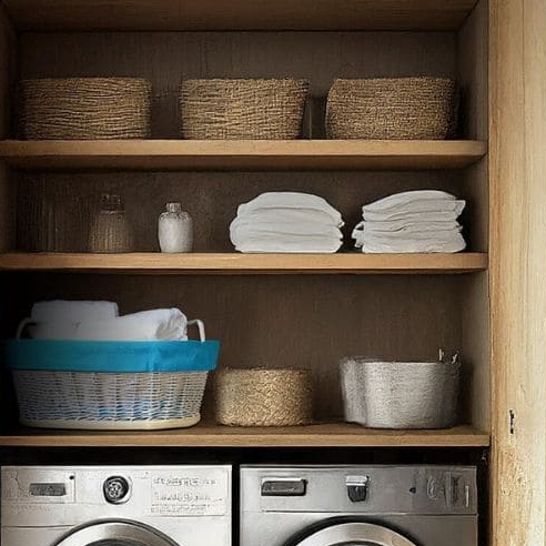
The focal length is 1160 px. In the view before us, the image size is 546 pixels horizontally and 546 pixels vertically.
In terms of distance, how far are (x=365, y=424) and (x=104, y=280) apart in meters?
0.95

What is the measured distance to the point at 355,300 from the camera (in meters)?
3.60

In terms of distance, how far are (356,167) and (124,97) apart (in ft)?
2.34

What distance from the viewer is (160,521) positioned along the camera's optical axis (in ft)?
9.94

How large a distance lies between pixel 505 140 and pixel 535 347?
62cm

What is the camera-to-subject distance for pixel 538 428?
2662mm

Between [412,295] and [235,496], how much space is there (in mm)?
902

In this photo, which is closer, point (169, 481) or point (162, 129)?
point (169, 481)

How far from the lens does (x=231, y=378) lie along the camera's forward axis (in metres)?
3.27

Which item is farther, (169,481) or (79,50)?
(79,50)

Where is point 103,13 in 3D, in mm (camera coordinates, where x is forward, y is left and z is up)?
(3434, 490, 745)

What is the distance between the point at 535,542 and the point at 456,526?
0.40 meters

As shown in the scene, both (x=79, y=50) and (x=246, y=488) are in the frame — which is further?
(x=79, y=50)

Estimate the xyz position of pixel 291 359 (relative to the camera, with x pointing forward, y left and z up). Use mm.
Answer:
(3597, -57, -267)

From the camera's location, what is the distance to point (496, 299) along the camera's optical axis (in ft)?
10.2

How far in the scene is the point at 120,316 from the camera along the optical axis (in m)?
3.30

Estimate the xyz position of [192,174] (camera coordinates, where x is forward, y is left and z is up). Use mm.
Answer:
(3615, 248, 300)

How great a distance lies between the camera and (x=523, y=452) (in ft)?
9.18

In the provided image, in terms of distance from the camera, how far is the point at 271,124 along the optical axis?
327cm

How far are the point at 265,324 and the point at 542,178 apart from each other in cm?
117

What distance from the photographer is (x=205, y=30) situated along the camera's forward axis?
11.9 feet
